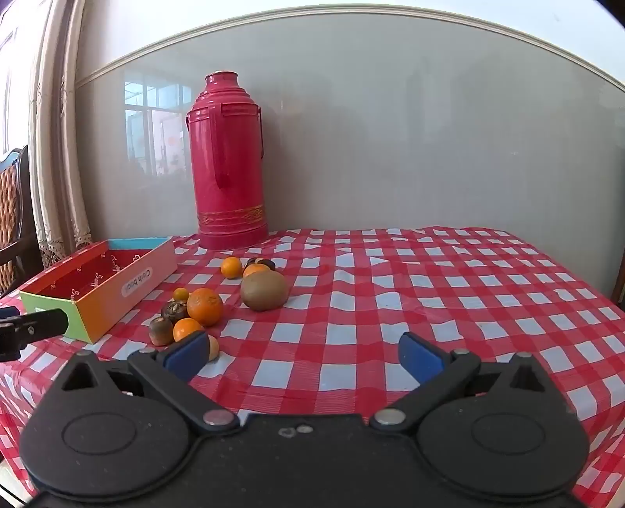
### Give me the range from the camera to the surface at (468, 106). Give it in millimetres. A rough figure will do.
533 millimeters.

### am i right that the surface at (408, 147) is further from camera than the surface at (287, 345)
Yes.

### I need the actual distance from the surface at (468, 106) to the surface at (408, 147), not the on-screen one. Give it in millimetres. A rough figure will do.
195 millimeters.

